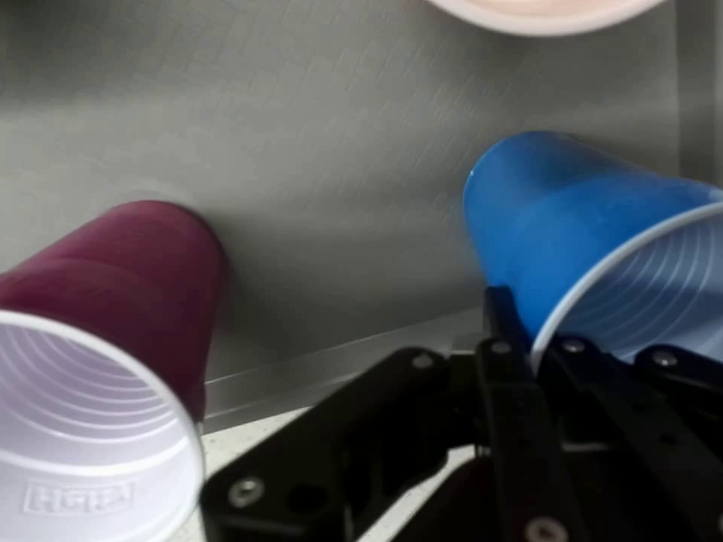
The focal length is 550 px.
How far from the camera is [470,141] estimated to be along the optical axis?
0.780 feet

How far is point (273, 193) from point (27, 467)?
0.437 ft

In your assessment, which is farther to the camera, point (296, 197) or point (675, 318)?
point (296, 197)

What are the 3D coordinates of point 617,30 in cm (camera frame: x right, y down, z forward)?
(10.7, -10.0, 21.9)

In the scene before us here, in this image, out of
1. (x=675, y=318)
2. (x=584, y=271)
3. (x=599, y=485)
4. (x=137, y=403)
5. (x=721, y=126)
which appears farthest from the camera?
(x=721, y=126)

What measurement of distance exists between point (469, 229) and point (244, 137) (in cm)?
10.3

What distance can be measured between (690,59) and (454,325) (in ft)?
0.526

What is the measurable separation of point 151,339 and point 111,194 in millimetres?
117

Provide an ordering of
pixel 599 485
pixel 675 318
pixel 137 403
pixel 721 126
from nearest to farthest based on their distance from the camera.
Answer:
pixel 599 485
pixel 675 318
pixel 137 403
pixel 721 126

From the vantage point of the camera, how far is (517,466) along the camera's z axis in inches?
3.14

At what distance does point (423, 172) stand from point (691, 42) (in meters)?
0.126

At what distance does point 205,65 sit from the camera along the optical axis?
222 mm

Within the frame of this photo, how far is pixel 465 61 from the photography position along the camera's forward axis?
223 mm

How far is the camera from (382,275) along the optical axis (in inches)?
10.47

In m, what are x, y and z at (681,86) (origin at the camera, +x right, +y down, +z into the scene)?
(0.140, -0.081, 0.230)

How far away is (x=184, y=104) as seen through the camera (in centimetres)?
22.8

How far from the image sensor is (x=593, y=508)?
80 millimetres

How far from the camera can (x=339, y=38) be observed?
8.60 inches

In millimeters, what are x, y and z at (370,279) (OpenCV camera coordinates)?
(5, 4, 267)

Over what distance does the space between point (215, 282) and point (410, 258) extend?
3.51 inches

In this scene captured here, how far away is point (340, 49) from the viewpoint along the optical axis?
0.722 feet

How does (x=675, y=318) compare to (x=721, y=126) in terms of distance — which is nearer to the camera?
(x=675, y=318)

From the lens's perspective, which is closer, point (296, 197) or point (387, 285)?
point (296, 197)
